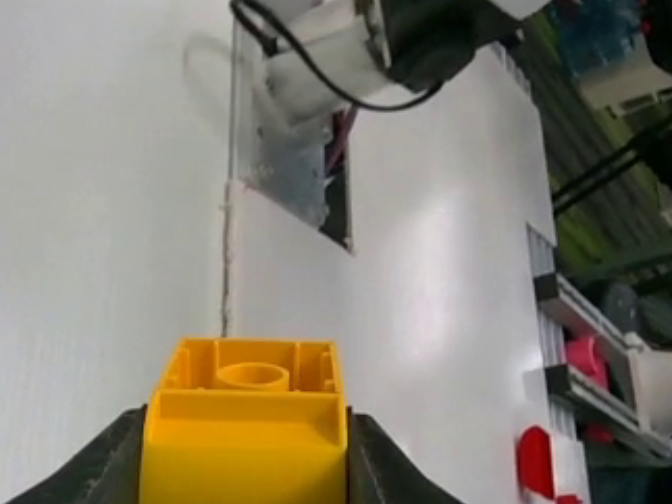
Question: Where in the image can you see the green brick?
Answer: not in this picture

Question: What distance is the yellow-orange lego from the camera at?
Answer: 117 mm

